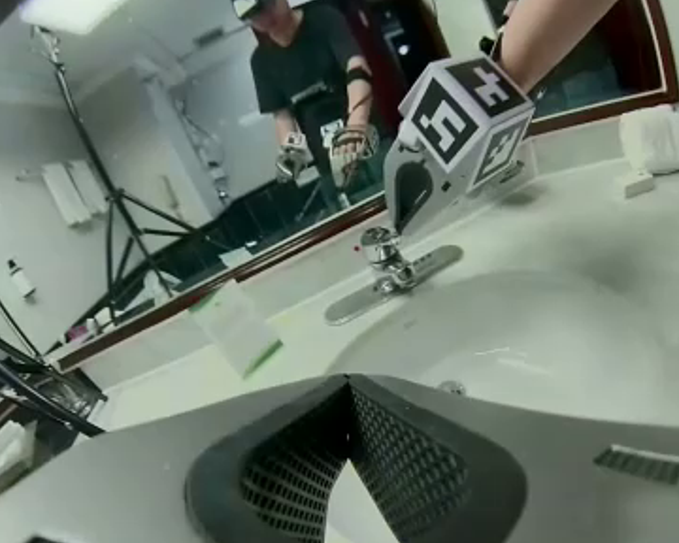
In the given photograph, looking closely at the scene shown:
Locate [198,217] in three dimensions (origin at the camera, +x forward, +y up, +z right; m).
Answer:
(1.839, 0.356, -0.981)

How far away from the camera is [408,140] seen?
25.1 cm

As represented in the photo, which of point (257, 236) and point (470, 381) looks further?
point (257, 236)

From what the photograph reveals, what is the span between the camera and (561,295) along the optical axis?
34.4 cm

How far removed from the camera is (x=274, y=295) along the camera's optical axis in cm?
57.3

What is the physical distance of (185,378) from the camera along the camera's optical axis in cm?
53.2

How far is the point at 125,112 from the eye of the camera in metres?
1.44

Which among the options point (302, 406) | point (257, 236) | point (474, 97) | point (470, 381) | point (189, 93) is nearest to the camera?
point (302, 406)

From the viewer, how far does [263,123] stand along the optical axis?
7.311 ft

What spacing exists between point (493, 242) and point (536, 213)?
116mm

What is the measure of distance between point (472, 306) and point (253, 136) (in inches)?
94.43

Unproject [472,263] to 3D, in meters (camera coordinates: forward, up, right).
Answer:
(0.460, 0.011, 0.227)

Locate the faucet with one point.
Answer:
(391,259)

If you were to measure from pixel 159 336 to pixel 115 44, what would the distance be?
1.82 metres

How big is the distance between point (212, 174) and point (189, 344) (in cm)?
203.8

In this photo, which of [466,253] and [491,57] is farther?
[466,253]

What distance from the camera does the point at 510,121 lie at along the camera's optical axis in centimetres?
16.2

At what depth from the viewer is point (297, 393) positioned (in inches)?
3.92
